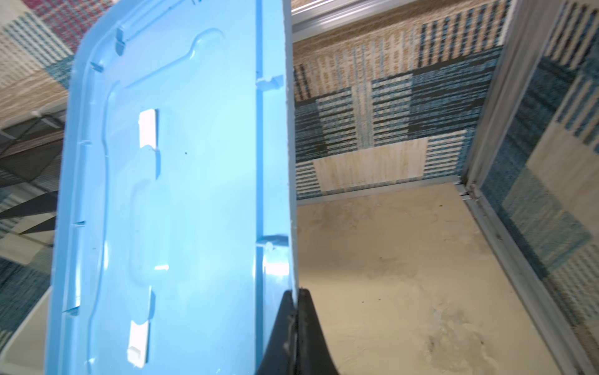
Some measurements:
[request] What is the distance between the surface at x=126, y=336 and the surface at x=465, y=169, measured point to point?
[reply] 630mm
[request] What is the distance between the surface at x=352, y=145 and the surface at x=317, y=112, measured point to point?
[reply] 112mm
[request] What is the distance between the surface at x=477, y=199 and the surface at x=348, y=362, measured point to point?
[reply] 432mm
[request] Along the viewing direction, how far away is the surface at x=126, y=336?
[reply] 153mm
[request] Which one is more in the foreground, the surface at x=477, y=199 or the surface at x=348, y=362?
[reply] The surface at x=348, y=362
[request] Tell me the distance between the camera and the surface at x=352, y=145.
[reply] 479mm
